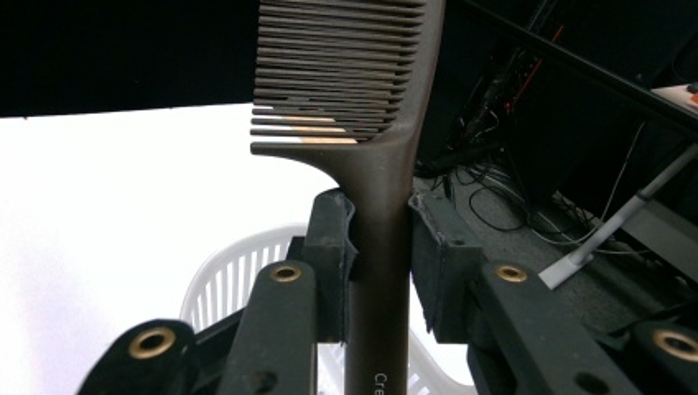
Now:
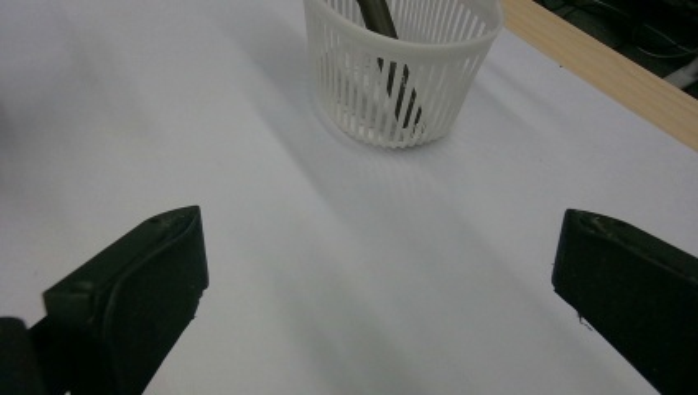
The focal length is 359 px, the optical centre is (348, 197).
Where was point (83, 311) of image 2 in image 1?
on the gripper
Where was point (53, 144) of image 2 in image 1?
out of view
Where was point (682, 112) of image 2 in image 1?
out of view
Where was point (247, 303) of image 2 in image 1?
out of view
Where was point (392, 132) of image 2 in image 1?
out of view
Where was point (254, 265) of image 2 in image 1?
out of view
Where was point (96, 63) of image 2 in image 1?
out of view
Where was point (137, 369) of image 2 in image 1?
on the gripper
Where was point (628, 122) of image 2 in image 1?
out of view
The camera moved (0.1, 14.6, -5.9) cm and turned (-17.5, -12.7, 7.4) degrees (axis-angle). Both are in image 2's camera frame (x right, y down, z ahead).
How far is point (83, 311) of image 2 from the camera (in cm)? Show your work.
In image 1: it moves with the camera, so can't triangulate
Depth ≈ 5.2 cm
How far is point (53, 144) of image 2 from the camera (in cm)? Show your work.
In image 1: out of view, so can't triangulate
Depth ≈ 26.2 cm
